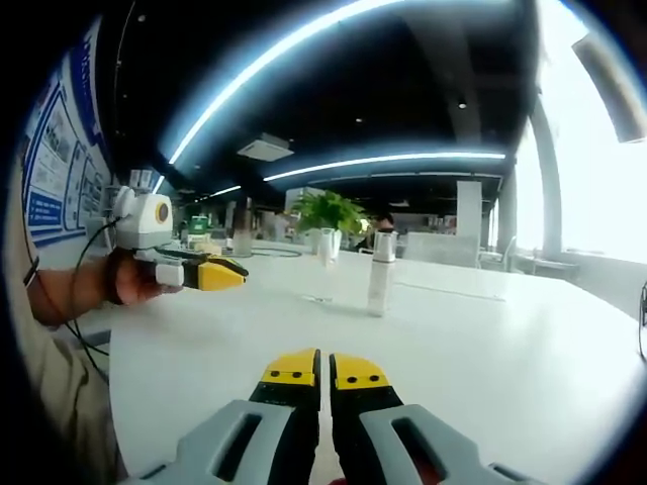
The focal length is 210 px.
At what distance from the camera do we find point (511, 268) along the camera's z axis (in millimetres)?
1804

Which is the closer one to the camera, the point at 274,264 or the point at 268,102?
the point at 274,264

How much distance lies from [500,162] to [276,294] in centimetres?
484.9

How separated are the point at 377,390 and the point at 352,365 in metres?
0.021

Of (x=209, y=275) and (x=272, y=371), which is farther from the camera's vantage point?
(x=209, y=275)

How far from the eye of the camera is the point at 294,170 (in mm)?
4858

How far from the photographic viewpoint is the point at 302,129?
10.507ft

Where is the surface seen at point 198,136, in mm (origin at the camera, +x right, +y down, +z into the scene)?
(-2570, -2198, 3144)

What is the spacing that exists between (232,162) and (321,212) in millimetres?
4527

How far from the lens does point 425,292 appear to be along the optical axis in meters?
0.453

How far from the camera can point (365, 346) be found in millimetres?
214

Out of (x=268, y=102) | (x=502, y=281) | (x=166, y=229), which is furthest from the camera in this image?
(x=268, y=102)

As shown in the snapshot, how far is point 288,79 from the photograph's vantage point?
1.987m

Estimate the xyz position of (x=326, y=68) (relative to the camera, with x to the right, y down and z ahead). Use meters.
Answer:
(-0.061, -2.073, 1.787)

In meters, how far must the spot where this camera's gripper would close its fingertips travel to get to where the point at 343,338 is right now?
0.110

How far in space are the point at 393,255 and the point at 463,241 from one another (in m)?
0.958

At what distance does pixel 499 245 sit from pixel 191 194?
27.160 ft

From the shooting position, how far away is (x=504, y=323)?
0.244 m

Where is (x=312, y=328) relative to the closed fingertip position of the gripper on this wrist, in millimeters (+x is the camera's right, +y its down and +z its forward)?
(-34, 41, 123)

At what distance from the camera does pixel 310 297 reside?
382 millimetres

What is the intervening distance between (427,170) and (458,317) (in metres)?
4.812

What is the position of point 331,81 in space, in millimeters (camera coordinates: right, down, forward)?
(-3, -2062, 2022)

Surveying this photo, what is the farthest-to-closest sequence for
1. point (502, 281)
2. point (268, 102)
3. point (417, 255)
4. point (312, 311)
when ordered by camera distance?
point (268, 102) > point (417, 255) > point (502, 281) > point (312, 311)

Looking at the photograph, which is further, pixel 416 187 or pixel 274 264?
pixel 416 187

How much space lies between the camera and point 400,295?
1.396 feet

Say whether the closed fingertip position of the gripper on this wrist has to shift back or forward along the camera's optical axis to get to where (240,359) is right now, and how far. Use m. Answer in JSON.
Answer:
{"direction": "forward", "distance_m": 0.036}

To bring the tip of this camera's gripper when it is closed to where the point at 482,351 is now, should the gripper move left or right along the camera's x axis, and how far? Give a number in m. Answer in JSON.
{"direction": "right", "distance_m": 0.161}
